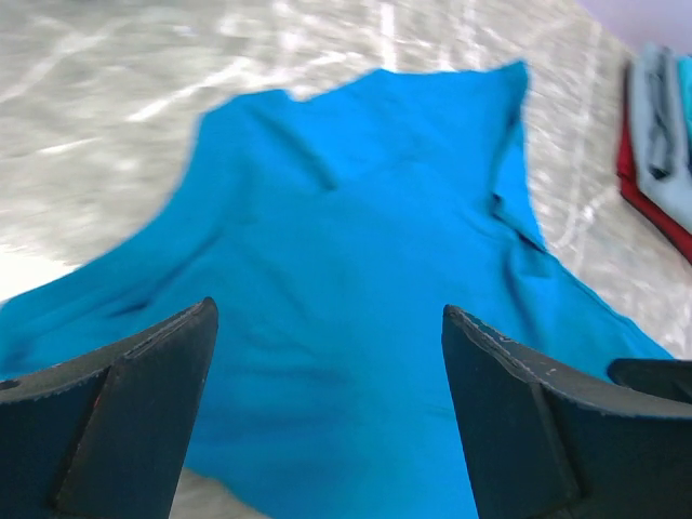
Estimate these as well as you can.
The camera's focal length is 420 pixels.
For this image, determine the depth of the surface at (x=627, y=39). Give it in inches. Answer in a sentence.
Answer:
I'd say 21.8 inches.
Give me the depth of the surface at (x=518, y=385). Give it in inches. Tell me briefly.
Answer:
Approximately 3.3 inches.
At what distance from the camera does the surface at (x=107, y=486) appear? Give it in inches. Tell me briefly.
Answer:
Roughly 3.2 inches from the viewpoint.
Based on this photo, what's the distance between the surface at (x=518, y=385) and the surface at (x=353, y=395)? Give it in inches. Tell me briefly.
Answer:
Close to 7.3 inches.
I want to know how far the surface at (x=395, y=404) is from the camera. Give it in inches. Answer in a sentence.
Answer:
The camera is 10.7 inches from the surface at (x=395, y=404).
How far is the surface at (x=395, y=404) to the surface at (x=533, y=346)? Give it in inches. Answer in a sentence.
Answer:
They're about 5.7 inches apart.
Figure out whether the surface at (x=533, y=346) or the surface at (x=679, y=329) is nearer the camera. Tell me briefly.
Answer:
Closer: the surface at (x=533, y=346)
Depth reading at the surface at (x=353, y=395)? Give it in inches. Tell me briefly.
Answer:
Depth: 10.1 inches.
